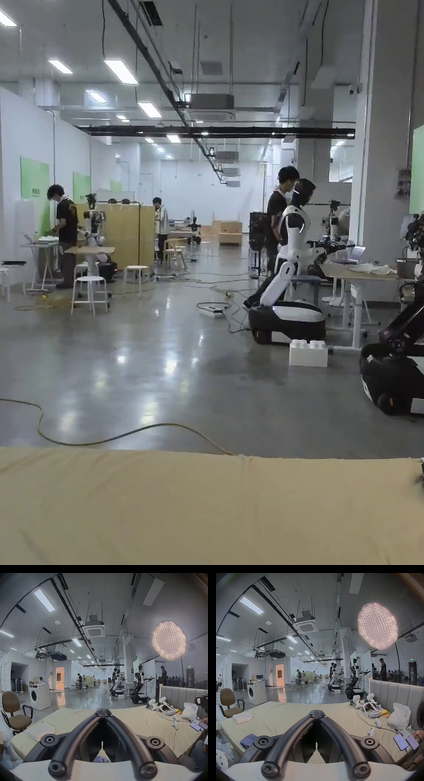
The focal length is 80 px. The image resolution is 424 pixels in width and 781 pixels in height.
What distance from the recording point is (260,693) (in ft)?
7.400

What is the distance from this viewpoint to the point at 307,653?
777.7 cm

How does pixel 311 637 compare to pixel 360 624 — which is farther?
pixel 311 637

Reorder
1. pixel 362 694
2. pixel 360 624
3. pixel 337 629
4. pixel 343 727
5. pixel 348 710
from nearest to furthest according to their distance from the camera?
pixel 343 727, pixel 348 710, pixel 360 624, pixel 362 694, pixel 337 629

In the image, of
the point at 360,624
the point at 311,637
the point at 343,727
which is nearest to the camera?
the point at 343,727

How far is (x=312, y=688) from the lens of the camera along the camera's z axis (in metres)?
5.460

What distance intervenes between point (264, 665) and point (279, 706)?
7.796 m

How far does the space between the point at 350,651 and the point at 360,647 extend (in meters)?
1.853

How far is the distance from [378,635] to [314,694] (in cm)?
365.8

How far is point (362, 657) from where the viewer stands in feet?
11.092

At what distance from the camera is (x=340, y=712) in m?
0.881

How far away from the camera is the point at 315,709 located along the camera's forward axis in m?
1.041

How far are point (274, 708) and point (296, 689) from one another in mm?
4774

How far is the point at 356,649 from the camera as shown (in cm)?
680.2

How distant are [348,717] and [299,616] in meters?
6.207

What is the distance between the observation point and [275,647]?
6.568 meters

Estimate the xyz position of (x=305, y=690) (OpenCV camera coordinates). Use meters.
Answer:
(-0.952, 0.891, 5.125)

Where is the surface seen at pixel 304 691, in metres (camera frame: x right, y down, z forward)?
(-0.946, 0.916, 4.668)

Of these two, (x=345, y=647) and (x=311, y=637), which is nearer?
(x=345, y=647)

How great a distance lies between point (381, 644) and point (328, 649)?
294.45 inches

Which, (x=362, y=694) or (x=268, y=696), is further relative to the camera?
(x=268, y=696)

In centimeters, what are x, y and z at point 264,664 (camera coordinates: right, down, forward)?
(-591.5, -135.1, 666.1)

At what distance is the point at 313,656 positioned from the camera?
8025 millimetres
